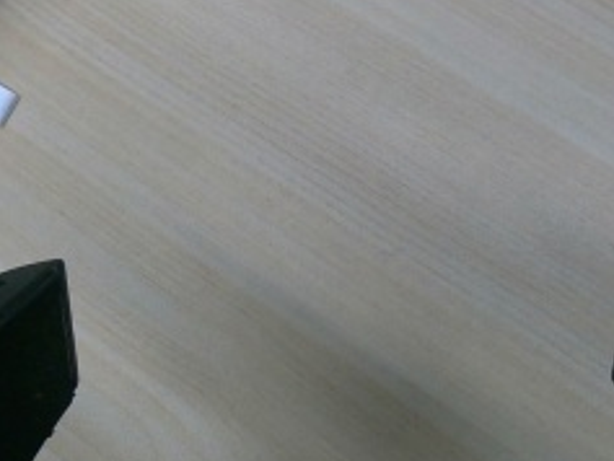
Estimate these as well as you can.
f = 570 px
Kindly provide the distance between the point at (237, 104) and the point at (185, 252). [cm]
4.3
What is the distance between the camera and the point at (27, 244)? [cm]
15.2
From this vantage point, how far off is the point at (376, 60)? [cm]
15.7
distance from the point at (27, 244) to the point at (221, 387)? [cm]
6.6
